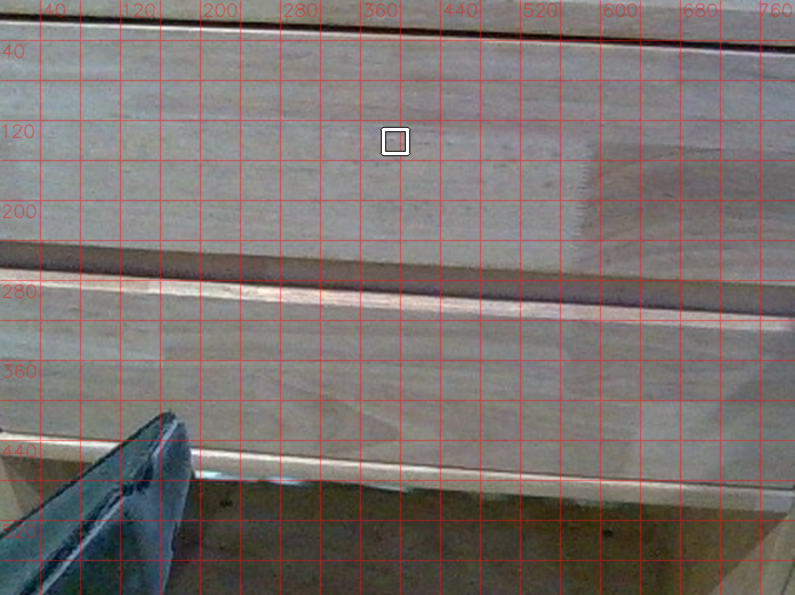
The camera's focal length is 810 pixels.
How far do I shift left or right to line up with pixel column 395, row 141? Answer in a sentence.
To line the gripper up with pixel column 395, row 141, it needs to move 29 millimeters to the left.
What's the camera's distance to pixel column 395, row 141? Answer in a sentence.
From the lens, pixel column 395, row 141 is about 421 millimeters away.
